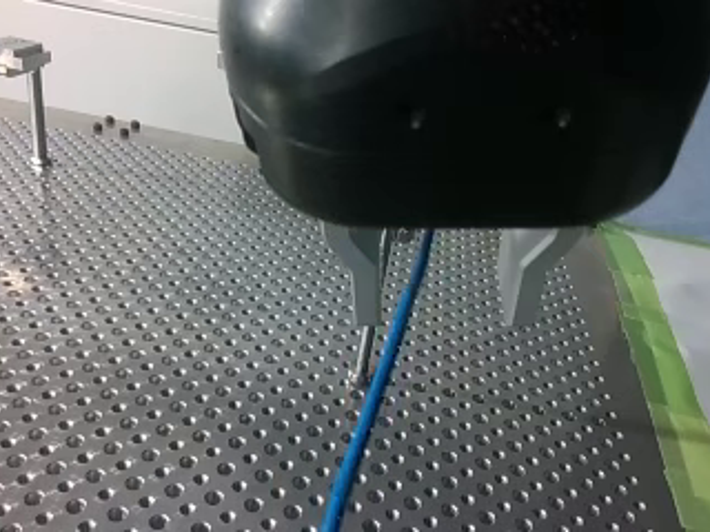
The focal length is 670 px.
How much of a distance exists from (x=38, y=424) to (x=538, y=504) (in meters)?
0.272

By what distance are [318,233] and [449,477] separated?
0.303 meters

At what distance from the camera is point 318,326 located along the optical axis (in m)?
0.486

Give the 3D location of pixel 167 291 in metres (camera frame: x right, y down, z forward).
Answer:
(-0.136, 0.019, 0.500)

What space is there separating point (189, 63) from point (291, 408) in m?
0.969

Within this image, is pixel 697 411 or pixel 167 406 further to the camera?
pixel 697 411

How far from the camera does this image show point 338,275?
55.8cm

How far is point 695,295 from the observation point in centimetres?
62.9

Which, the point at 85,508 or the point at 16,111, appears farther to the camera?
the point at 16,111

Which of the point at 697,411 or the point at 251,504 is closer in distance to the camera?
the point at 251,504

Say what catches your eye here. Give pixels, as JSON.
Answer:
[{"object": "blue cable", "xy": [384, 355]}]

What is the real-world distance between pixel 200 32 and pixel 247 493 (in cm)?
102.7

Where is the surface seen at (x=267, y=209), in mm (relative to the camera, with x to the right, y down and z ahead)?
(-83, -54, 652)

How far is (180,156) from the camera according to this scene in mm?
739

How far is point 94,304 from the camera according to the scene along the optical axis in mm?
472

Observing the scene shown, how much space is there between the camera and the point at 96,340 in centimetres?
43.7

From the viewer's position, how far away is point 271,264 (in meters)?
0.562

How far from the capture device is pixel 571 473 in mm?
388
